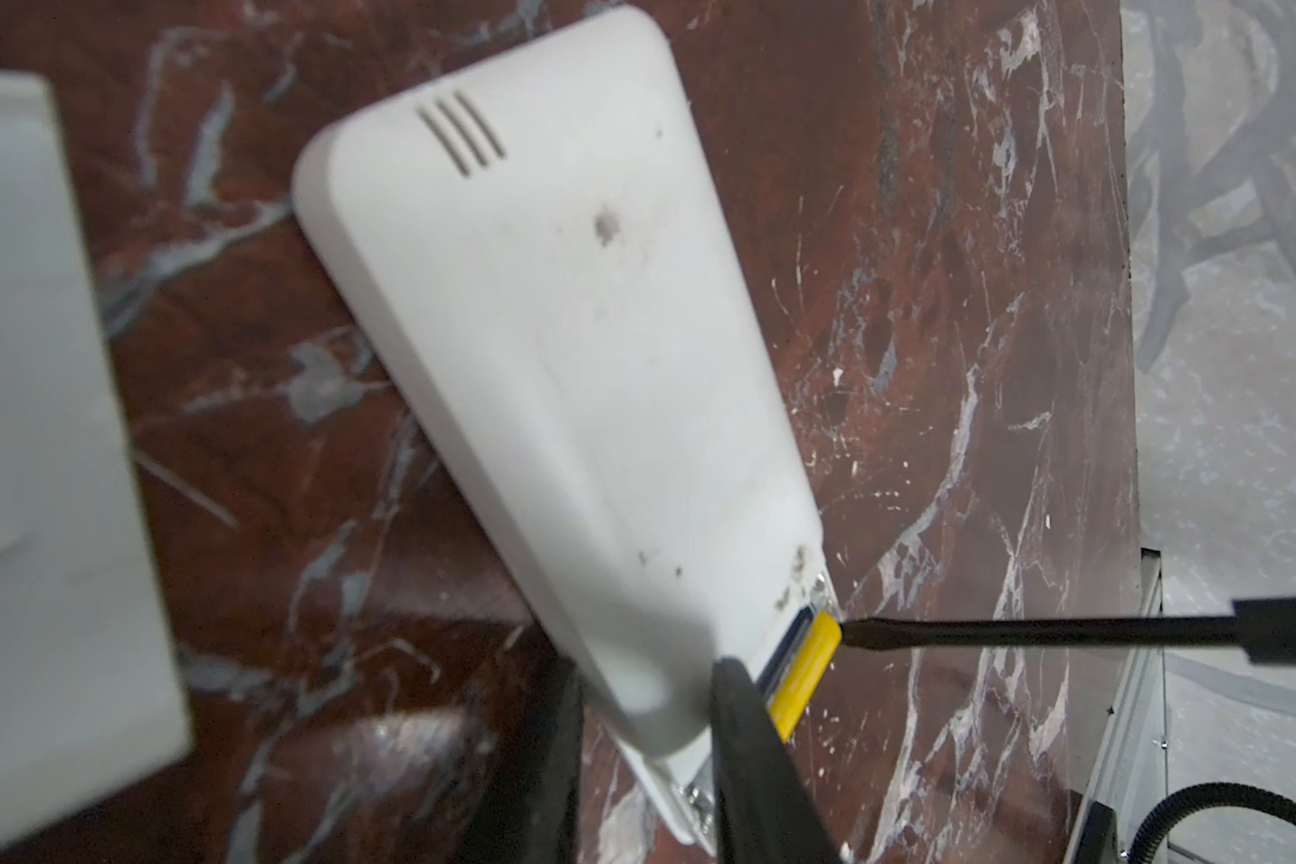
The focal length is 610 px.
Query: Is the white remote control to the right of the yellow battery or to the left of it, in the image?
Result: left
Query: quick one: in the image, would the white remote control go down or up to get to the yellow battery?
Result: down
Query: camera-relative depth of the white remote control versus the yellow battery: closer or farther?
Result: closer
